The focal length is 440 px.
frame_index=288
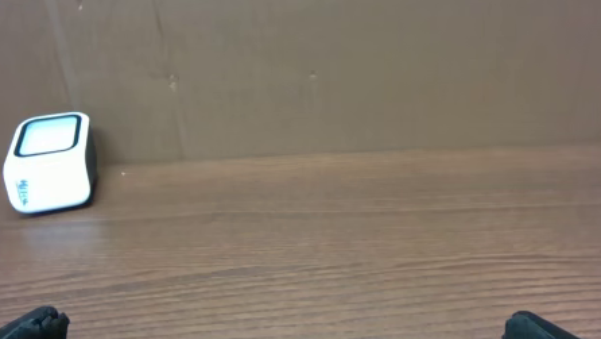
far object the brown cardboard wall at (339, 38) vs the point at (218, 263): brown cardboard wall at (339, 38)
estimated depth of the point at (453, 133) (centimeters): 63.1
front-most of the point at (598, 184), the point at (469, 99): point at (598, 184)
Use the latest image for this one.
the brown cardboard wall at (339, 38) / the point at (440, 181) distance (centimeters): 22.5
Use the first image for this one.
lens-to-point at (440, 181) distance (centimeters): 54.7
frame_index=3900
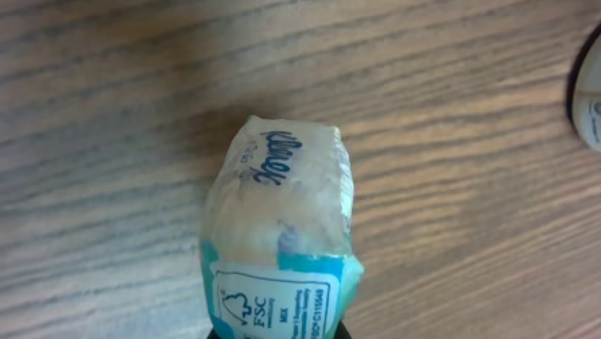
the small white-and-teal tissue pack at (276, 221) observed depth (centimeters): 6.7
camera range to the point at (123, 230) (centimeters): 14.5
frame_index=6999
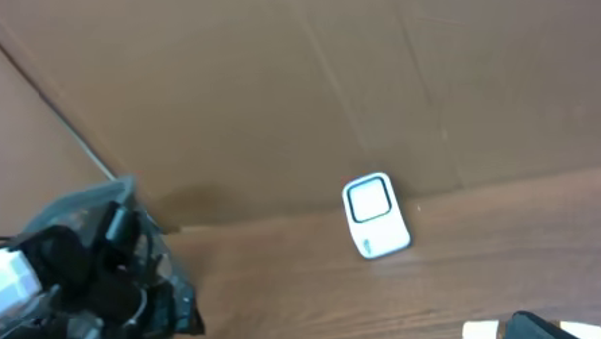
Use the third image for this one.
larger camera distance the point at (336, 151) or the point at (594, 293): point at (336, 151)
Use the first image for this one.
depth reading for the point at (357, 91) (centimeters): 60.4
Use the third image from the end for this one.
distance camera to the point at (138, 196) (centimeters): 54.9
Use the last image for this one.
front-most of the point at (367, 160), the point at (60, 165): point at (367, 160)
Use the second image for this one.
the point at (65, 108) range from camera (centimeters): 12.5
